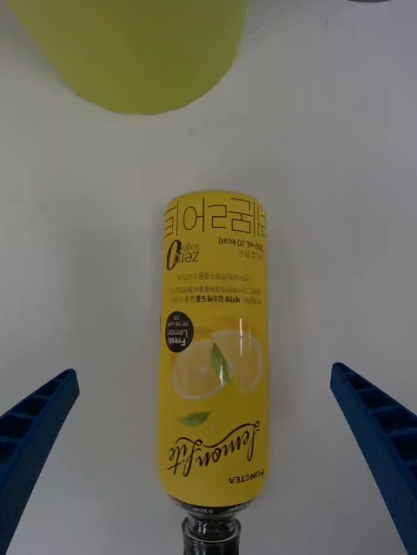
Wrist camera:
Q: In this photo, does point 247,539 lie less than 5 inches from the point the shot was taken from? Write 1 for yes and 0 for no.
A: 0
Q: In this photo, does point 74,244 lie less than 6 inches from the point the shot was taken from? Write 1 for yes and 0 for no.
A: 0
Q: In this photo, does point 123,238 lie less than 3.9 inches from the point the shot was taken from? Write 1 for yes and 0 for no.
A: 0
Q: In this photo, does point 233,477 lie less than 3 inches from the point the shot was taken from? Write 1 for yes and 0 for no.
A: 0
